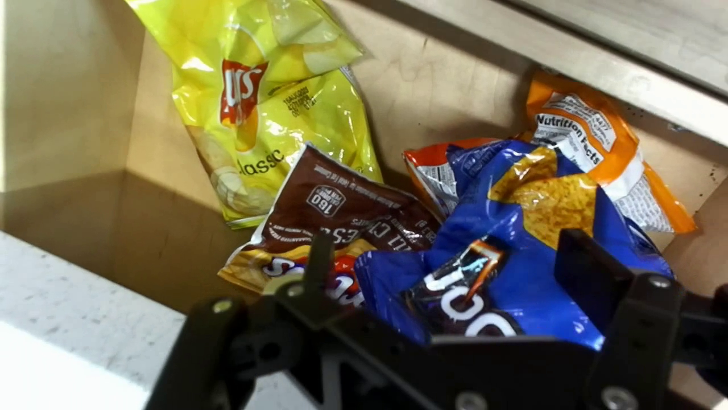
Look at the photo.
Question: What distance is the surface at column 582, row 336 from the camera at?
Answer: About 157 mm from the camera.

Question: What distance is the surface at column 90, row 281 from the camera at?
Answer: About 176 mm from the camera.

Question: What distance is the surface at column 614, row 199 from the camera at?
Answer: About 199 mm from the camera.

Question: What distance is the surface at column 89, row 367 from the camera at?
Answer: About 147 mm from the camera.

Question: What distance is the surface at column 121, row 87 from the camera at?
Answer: About 258 mm from the camera.

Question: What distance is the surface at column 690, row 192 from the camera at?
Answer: About 233 mm from the camera.

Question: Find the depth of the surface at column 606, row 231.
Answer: Somewhere near 174 mm.

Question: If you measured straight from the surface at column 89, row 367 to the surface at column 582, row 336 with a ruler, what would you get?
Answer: 180 mm or so.

